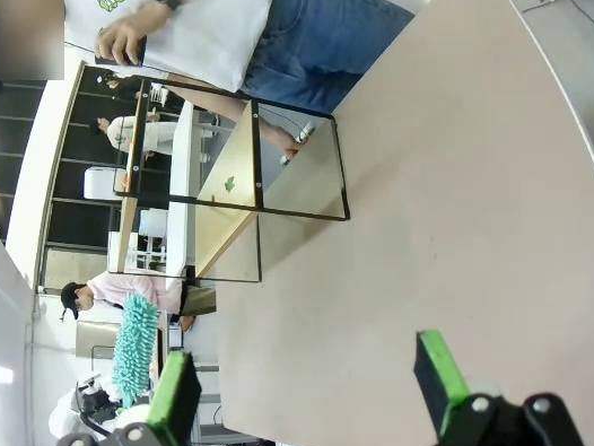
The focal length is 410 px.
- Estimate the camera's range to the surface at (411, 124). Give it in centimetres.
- About 52.2 cm.
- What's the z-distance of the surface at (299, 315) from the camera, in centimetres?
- Approximately 76.6 cm.
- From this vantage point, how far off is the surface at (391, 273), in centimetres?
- 53.7 cm.
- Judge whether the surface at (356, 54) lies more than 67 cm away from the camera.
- Yes.
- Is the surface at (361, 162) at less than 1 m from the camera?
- Yes.
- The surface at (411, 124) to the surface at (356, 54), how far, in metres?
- Straight line: 0.398 m.
